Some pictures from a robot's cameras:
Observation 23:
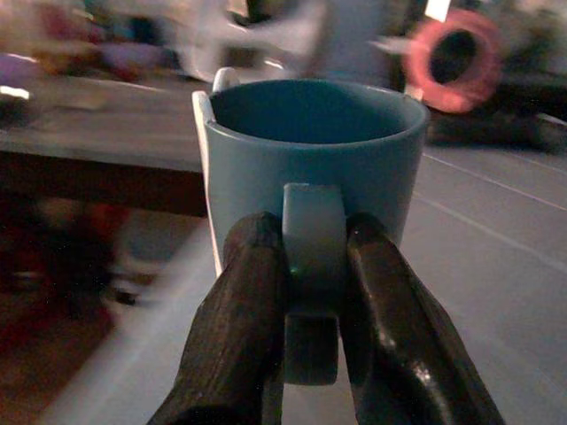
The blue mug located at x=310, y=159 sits 8.5 cm from the camera.
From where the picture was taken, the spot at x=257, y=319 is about 6.0 cm away.
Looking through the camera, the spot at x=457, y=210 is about 27.3 cm away.
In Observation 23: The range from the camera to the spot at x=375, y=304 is 6.3 cm.
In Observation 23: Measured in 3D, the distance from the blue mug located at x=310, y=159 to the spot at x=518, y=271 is 18.3 cm.
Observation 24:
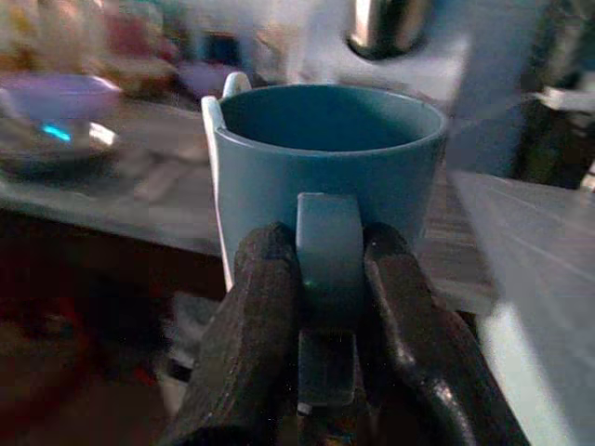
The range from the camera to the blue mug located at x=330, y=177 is 8.6 cm.
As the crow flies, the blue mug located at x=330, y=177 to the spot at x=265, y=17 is 89.2 cm.
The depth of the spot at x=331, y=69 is 68.2 cm.
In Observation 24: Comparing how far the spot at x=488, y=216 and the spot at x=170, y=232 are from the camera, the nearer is the spot at x=170, y=232.
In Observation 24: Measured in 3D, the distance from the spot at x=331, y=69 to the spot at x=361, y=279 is 67.1 cm.
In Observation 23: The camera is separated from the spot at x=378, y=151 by 8.8 cm.
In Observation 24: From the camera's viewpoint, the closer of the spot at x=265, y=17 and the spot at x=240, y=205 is the spot at x=240, y=205.
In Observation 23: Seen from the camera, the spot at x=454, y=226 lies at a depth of 25.2 cm.
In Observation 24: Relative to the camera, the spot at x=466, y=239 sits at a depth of 36.1 cm.
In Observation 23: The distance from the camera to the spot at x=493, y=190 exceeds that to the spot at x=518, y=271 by 9.9 cm.
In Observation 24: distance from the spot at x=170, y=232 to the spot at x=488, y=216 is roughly 33.9 cm
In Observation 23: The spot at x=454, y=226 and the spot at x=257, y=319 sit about 23.0 cm from each other.
